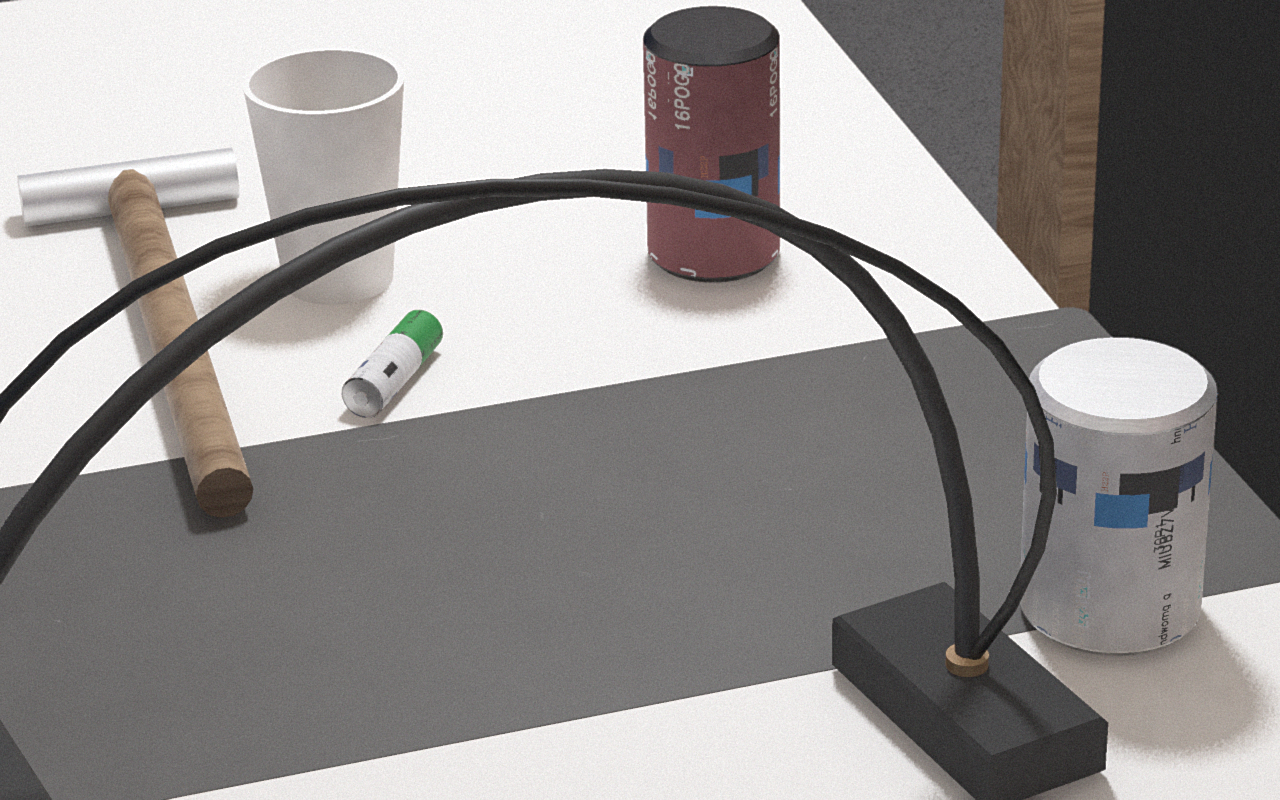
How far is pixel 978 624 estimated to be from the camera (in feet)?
4.21

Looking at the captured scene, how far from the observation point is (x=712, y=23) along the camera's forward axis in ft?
5.24

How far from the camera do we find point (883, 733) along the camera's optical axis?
129.3cm

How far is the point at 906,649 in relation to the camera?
1.30 metres

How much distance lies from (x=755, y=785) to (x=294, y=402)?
36.6cm

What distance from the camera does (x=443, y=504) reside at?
4.752 feet

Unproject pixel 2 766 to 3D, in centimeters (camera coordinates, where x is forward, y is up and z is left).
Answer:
(106.5, -11.8, 20.5)

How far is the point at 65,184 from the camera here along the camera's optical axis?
1683 millimetres

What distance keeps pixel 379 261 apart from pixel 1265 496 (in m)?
0.68

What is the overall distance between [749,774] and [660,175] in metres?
0.24

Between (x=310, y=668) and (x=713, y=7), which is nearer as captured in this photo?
(x=310, y=668)

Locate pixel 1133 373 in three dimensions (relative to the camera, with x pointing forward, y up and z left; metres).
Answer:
(1.312, 0.010, -0.195)

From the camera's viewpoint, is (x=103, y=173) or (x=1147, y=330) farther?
(x=1147, y=330)

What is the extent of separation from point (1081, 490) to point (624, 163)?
1.671 feet

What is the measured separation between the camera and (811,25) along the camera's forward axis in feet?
6.23

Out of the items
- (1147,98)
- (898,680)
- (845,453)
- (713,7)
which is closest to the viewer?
(898,680)

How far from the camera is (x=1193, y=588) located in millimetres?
1332
